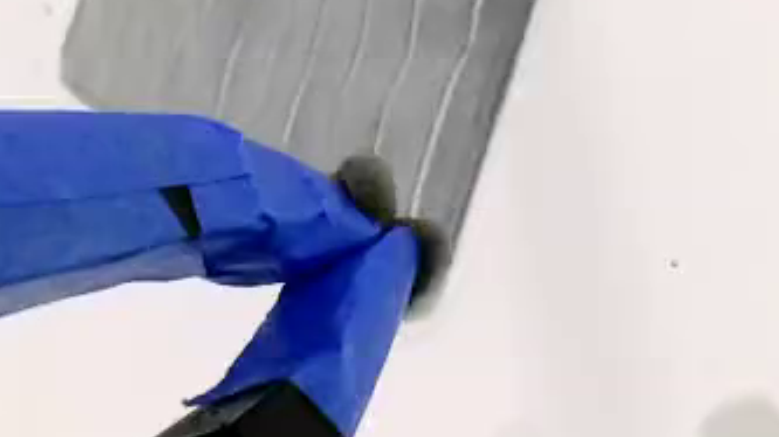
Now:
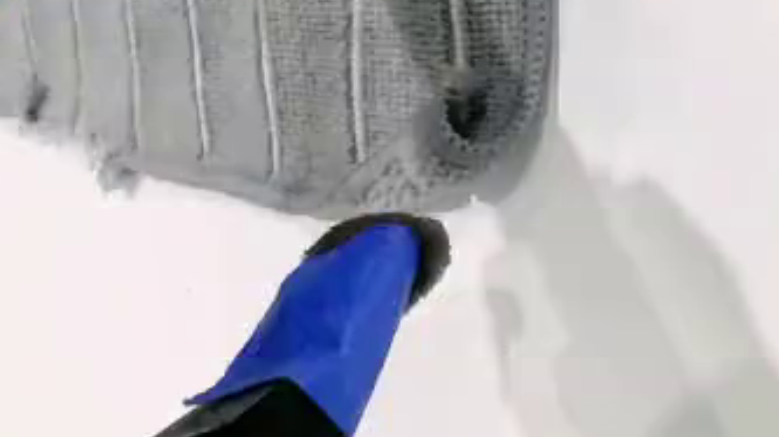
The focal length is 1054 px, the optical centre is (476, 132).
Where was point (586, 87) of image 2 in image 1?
[514, 264]
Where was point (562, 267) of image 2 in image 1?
[467, 362]
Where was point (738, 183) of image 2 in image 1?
[570, 351]
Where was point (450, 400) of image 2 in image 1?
[375, 419]
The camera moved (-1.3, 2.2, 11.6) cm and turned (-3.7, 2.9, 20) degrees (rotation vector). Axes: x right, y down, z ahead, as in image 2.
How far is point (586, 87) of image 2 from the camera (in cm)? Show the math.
Same point in image 1: (514, 264)
Lens distortion: small
Corrected for the turn = (514, 264) rotated by (3.7, -2.9, -20) degrees = (492, 185)
Shift in y = 185 − 87 = 98 px
Pixels from centre = 185 − 132 = 53 px
Depth = (focal length × move down − pixels from centre × move ahead) ÷ shift = (1054 × 2.2 − 53 × 11.6) ÷ 98 = (2318.8 − 614.8) ÷ 98 = 1704 ÷ 98 = 17.4 cm
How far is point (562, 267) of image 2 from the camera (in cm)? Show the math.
Same point in image 1: (467, 362)
Lens distortion: small
Corrected for the turn = (467, 362) rotated by (3.7, -2.9, -20) degrees = (482, 291)
Shift in x = 482 − 562 = -80 px
Pixels from centre = 482 − 476 = 6 px
Depth = (focal length × move right − pixels from centre × move ahead) ÷ shift = (1054 × (-1.3) − 6 × 11.6) ÷ (-80) = (-1370.2 − 69.6) ÷ (-80) = -1439.8 ÷ (-80) = 18.0 cm
